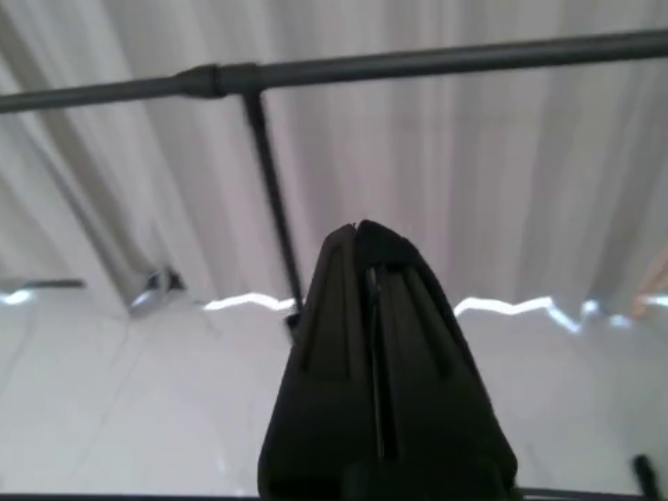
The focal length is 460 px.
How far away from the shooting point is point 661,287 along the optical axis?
1.449 meters

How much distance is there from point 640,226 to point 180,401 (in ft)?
4.841

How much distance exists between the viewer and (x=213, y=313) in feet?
5.610

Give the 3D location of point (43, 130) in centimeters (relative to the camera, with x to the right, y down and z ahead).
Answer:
(-86.0, -35.8, 130.8)

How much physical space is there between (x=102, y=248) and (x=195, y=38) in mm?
877

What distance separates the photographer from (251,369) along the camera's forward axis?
4.958 feet

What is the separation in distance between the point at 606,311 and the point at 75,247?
1.816m

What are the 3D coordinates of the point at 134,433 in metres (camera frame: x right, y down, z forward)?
(-0.621, 0.571, 1.380)

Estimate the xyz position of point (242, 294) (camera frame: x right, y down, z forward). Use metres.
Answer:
(-0.355, 0.172, 1.763)

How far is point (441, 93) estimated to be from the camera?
3.737 feet

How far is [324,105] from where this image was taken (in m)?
1.198

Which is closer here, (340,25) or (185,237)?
(340,25)

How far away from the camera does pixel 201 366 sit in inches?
60.48

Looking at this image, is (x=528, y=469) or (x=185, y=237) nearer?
(x=528, y=469)

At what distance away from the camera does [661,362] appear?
137.3 centimetres

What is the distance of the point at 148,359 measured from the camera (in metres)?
1.584

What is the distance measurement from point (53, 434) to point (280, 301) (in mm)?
856

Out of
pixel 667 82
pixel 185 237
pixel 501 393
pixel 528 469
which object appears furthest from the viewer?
pixel 185 237

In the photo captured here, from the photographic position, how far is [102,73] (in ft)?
3.848

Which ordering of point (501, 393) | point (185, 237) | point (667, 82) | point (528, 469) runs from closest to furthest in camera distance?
1. point (667, 82)
2. point (528, 469)
3. point (501, 393)
4. point (185, 237)

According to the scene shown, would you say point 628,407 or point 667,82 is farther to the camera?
point 628,407

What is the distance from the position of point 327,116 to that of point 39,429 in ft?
4.409

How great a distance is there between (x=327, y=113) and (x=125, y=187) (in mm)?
716
